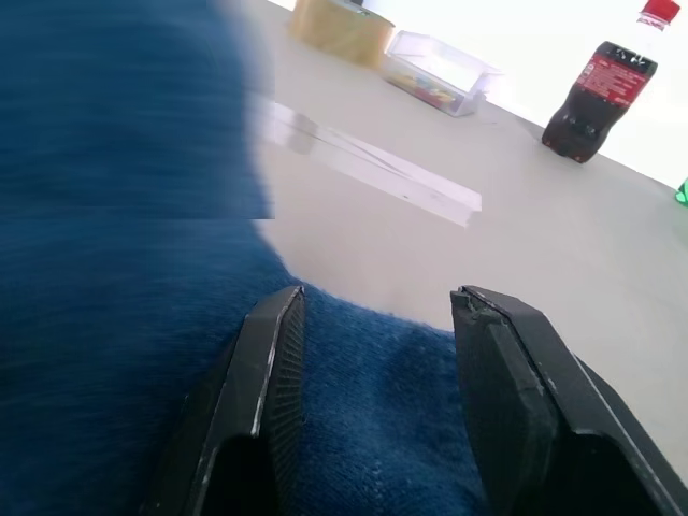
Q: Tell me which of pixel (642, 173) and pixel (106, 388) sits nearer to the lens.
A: pixel (106, 388)
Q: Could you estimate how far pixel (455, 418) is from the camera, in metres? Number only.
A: 0.095
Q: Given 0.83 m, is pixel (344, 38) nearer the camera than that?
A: Yes
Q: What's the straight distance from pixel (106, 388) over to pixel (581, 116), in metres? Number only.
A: 0.484
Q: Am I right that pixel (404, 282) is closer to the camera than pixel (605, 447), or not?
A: No
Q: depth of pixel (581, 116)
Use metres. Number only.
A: 0.426
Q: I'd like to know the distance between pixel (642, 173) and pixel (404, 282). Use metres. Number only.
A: 0.538
